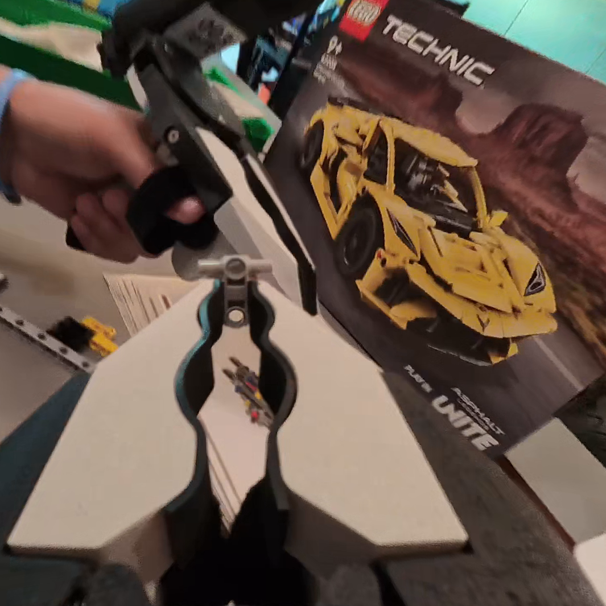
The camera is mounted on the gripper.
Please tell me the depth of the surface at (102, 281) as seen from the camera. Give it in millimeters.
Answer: 341
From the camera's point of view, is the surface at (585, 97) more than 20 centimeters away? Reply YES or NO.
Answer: YES
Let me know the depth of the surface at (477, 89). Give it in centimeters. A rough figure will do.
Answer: 39
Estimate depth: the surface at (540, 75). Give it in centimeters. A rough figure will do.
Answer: 37
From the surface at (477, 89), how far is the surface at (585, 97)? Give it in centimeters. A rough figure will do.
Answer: 8
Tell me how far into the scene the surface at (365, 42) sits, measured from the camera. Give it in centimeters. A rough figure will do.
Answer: 46
